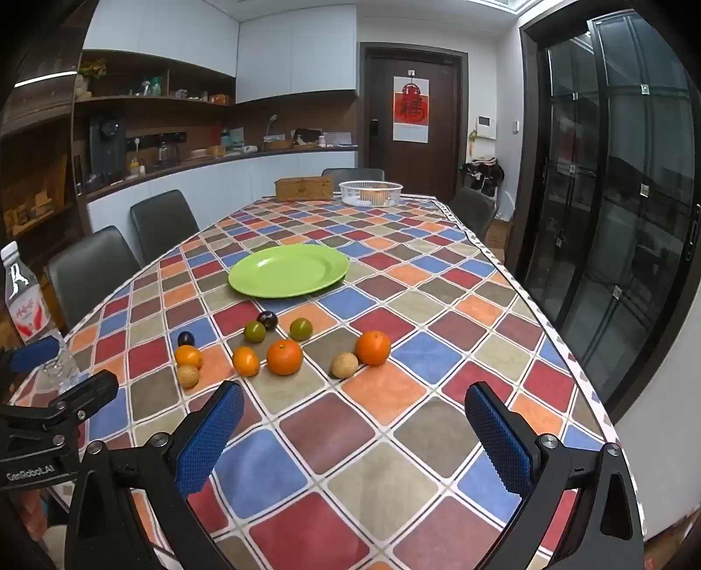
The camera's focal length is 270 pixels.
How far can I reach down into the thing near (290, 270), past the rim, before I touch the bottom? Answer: About 1.5 cm.
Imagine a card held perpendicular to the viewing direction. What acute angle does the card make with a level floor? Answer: About 61 deg.
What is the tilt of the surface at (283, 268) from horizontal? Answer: About 2 deg.
